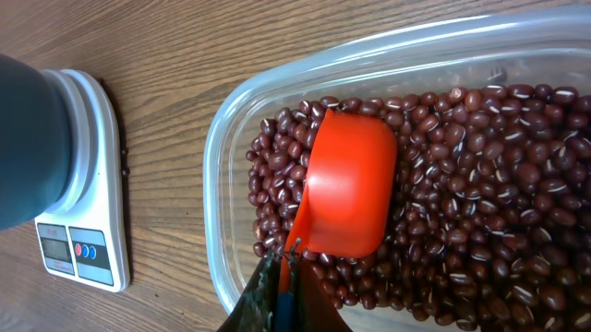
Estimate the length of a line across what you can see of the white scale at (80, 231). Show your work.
Physical span ≈ 21.6 cm
Edge pixels: (69, 69), (85, 283)
Span in the image = √((85 − 69)² + (283 − 69)²) = 215 px
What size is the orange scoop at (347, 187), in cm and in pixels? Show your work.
Physical span ≈ 5.8 cm
Edge pixels: (331, 253), (365, 117)
Span in the image = √((365 − 331)² + (253 − 117)²) = 140 px
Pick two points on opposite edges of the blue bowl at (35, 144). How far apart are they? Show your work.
Physical span ≈ 12.4 cm
Edge pixels: (35, 70), (35, 216)
Span in the image = 216 − 70 = 146 px
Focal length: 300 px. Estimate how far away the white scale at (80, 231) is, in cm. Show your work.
Depth = focal length × physical span / span in the image = 300 × 21.6 / 215 = 30.1 cm
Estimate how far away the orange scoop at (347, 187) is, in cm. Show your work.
Depth = focal length × physical span / span in the image = 300 × 5.8 / 140 = 12.4 cm
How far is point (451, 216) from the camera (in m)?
0.12
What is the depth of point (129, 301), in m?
0.29
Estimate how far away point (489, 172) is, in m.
0.11
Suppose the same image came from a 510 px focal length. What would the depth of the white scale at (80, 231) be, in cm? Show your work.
Depth = focal length × physical span / span in the image = 510 × 21.6 / 215 = 51.2 cm
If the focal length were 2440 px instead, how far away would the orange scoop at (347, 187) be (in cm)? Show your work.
Depth = focal length × physical span / span in the image = 2440 × 5.8 / 140 = 101.1 cm
